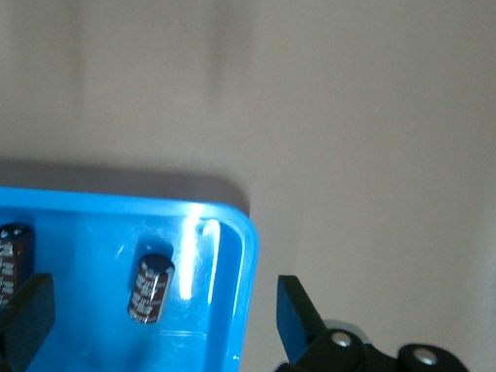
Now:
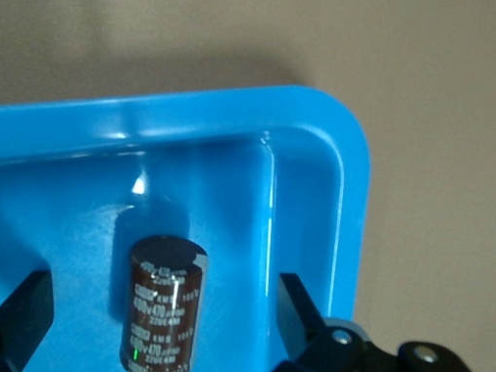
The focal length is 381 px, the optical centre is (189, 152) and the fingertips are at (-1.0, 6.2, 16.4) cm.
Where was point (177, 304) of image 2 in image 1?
[154, 287]
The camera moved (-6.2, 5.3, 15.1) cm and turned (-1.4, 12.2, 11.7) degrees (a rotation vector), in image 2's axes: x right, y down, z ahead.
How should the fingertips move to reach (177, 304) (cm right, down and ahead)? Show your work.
In image 1: (154, 287)
Lens distortion: small
Corrected for the turn = (154, 287) rotated by (1.4, -12.2, -11.7) degrees = (99, 294)
Parallax in x = 99 − 177 = -78 px
Pixels from centre = 99 − 189 = -90 px
Depth = (focal length × move right − pixels from centre × move ahead) ÷ parallax = (381 × (-6.2) − (-90) × 15.1) ÷ (-78) = (-2362.2 − (-1359)) ÷ (-78) = -1003.2 ÷ (-78) = 12.9 cm
Right of the camera = (x − centre x) × depth ÷ focal length = (177 − 189) × 12.9 ÷ 381 = -0.4 cm
Down from the camera = (y − centre y) × depth ÷ focal length = (304 − 152) × 12.9 ÷ 381 = 5.1 cm
From the fingertips = (right, down, depth) − fingertips = (-0.4, 5.1, 12.9) − (-1.0, 6.2, 16.4) = (0.6, -1.1, -3.5) cm
Would closing now pinch that exact spot? maybe
